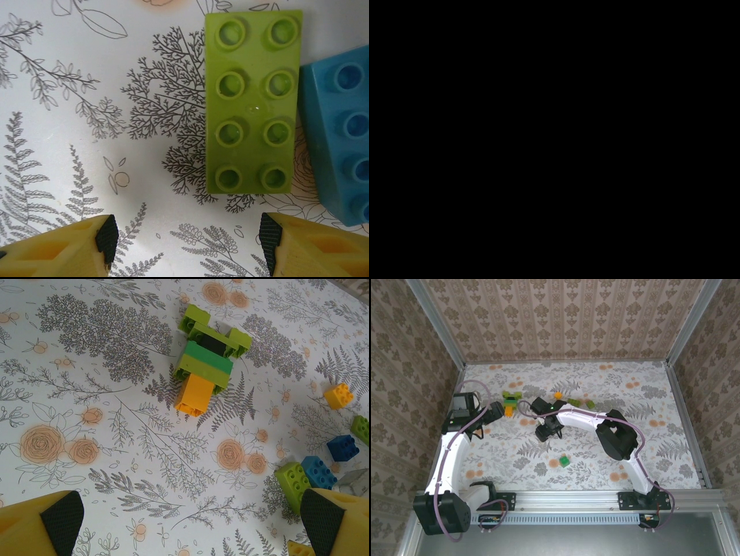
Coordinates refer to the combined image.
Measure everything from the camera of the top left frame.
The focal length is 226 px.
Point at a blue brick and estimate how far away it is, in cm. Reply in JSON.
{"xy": [339, 138], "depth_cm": 7.9}
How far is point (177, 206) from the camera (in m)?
0.11
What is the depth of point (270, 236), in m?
0.09
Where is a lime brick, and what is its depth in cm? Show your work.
Location: (254, 100)
Edges: (253, 11), (253, 193)
Size in pixels = 193 - 11 = 182 px
Real size: about 6.2 cm
Depth = focal length * real size / size in pixels = 226 * 6.2 / 182 = 7.7 cm
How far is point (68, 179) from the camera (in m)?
0.11
